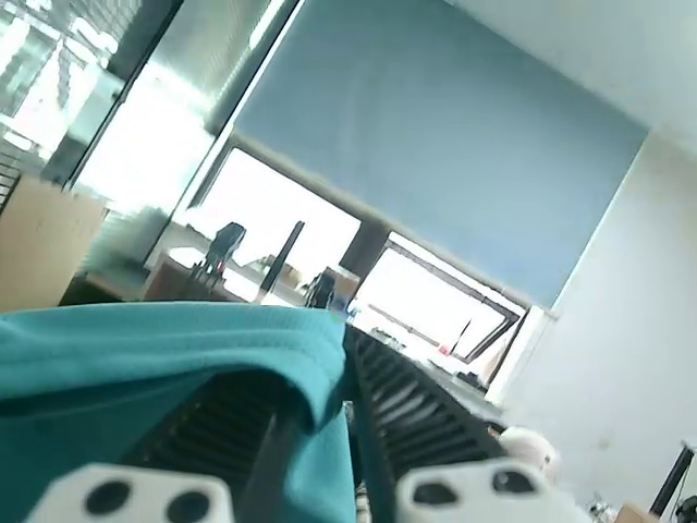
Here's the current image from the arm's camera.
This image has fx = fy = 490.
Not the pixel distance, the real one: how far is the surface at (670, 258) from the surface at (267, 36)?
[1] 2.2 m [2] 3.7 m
1
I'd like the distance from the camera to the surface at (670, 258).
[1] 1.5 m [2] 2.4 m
2
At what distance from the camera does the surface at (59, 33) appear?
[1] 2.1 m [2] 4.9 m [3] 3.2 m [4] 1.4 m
4
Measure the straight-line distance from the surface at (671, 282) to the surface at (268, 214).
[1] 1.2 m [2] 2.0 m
2
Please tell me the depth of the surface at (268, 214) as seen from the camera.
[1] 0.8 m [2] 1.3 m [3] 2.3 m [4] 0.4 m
3
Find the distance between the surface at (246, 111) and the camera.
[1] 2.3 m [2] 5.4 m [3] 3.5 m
1
